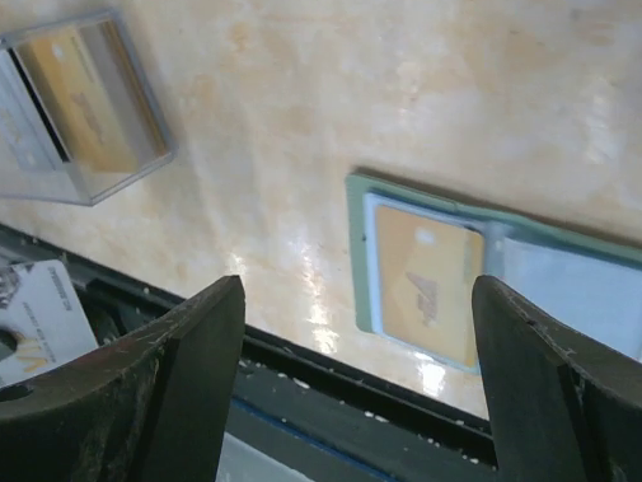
<question>From the tips of the fingers, how far is it to the pale whitish card at [18, 299] (centimetres)?</question>
<answer>17.6</answer>
<question>aim check on the yellow credit card at [430, 252], tolerance 5 centimeters
(yes/no)</question>
<answer>No.</answer>
<question>Is the gripper going to be short of the yellow credit card at [430, 252] even after moving 10 centimeters in the direction it points? (yes/no)</question>
<answer>No.</answer>
